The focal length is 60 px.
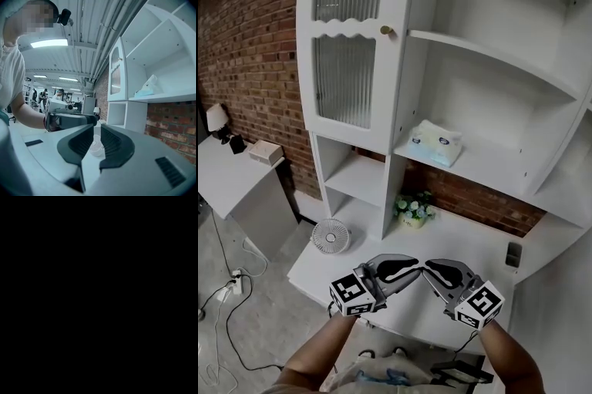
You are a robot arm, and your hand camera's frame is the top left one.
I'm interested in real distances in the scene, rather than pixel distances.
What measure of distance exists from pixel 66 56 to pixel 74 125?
106.77 inches

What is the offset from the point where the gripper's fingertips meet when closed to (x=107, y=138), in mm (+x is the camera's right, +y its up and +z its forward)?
(22, -18, -23)

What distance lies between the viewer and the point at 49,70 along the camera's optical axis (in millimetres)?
2653

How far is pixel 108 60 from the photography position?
5.228 ft

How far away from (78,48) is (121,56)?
1570 mm

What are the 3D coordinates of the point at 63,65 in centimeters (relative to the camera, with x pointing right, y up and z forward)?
(-171.1, 162.5, 239.7)

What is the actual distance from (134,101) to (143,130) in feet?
0.853

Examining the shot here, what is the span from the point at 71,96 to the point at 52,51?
278.4 centimetres

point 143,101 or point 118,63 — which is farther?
point 118,63

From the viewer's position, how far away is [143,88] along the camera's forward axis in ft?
0.825

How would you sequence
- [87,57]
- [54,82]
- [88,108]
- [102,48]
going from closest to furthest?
[102,48] → [87,57] → [88,108] → [54,82]

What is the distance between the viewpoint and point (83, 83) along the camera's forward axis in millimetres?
3822

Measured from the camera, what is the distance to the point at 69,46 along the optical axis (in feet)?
3.769

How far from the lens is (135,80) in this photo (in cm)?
36.8

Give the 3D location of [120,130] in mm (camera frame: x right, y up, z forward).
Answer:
(33, -48, 75)

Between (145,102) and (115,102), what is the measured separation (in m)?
0.240

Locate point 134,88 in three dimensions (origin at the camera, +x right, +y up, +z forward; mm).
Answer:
(248, 63, 356)

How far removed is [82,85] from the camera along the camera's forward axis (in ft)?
12.840

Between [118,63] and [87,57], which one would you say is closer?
[118,63]

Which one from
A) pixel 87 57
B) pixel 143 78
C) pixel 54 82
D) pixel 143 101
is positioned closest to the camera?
pixel 143 101

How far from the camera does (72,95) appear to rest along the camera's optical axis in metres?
3.737

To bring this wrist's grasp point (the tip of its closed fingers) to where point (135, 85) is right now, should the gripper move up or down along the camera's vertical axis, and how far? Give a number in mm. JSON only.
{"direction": "up", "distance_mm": 135}

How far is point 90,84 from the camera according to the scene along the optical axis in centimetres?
380.0

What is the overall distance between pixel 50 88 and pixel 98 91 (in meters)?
4.015

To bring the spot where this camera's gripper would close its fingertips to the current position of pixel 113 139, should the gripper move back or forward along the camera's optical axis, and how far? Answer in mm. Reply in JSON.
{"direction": "back", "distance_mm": 38}

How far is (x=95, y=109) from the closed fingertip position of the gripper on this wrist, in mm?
1908

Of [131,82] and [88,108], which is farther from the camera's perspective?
[88,108]
